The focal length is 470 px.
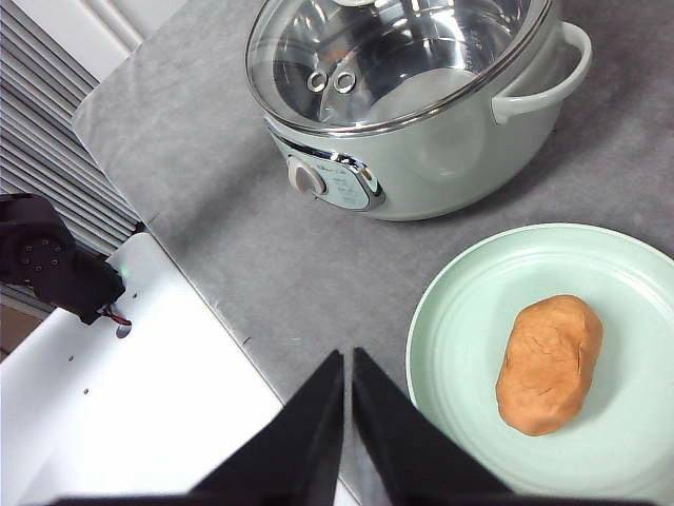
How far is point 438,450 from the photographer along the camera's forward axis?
0.255 ft

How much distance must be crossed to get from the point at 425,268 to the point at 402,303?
36 millimetres

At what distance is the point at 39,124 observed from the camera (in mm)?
1373

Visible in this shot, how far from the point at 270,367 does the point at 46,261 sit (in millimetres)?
227

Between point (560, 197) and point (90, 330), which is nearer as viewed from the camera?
point (560, 197)

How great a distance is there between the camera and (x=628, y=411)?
0.30m

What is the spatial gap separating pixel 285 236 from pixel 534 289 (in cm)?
24.1

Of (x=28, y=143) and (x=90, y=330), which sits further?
(x=28, y=143)

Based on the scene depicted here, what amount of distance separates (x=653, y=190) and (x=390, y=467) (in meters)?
0.38

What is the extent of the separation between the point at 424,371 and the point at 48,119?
1459 mm

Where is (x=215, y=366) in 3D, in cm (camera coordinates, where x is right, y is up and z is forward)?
(-12.1, -10.6, 44.3)

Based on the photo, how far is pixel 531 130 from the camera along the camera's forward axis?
34.8cm

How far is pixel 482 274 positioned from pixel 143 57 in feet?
2.14

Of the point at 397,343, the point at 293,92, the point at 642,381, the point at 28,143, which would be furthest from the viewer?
the point at 28,143

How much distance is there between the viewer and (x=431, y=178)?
0.35m

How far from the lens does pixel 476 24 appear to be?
421 mm

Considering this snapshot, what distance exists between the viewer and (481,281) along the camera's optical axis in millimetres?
372

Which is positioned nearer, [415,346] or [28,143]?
[415,346]

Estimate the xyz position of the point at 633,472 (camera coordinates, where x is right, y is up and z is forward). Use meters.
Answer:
(0.171, -0.132, 0.284)

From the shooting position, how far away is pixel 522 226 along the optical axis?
0.39 metres

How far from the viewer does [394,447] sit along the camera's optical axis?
0.08 metres

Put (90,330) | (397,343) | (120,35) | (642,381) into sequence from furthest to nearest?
(120,35) → (90,330) → (397,343) → (642,381)

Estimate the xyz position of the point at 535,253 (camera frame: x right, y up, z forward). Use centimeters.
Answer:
(14.4, -0.1, 36.3)
